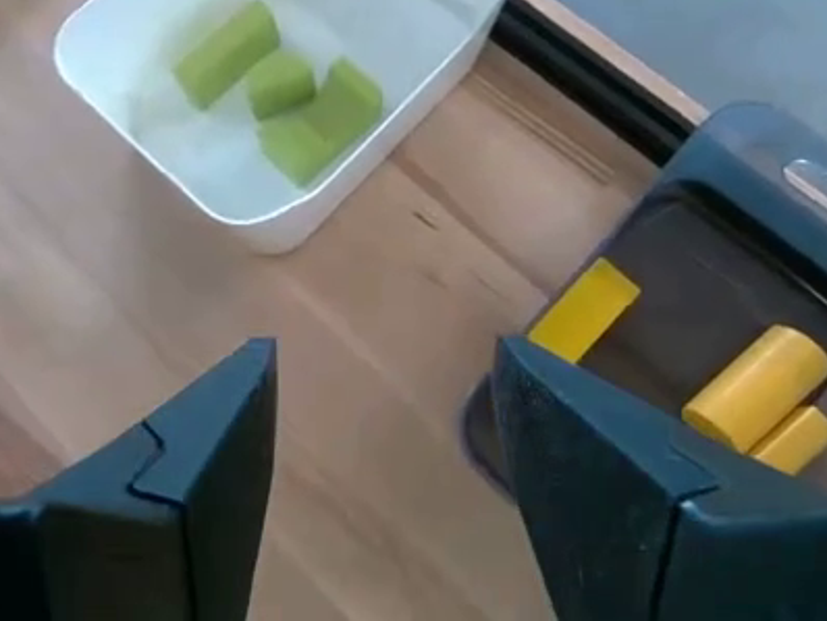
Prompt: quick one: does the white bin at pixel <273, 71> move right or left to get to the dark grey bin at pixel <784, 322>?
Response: right

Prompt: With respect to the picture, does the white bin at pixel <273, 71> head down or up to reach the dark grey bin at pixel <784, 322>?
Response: down

